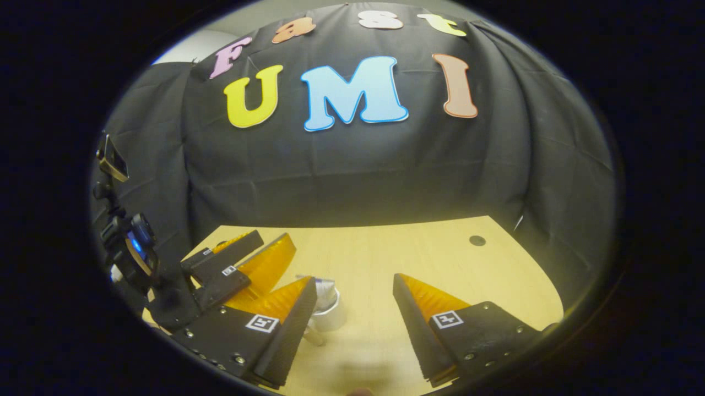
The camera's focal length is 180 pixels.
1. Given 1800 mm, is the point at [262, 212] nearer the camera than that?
yes
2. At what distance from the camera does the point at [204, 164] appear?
671 mm
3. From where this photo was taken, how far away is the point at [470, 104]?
433 mm
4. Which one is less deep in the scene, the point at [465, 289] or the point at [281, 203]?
the point at [465, 289]
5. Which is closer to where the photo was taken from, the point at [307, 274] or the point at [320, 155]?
the point at [307, 274]
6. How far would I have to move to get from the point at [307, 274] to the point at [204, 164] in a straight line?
850 mm
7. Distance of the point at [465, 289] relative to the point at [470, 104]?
654 mm
